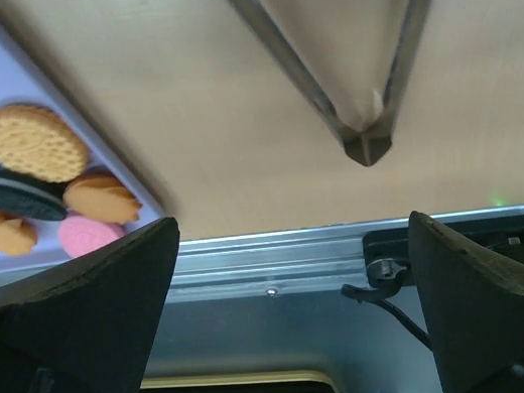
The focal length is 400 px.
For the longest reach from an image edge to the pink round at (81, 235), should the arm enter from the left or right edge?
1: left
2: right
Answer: 2: right
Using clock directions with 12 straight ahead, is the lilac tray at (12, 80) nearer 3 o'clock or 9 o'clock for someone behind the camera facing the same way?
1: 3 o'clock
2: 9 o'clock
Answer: 2: 9 o'clock
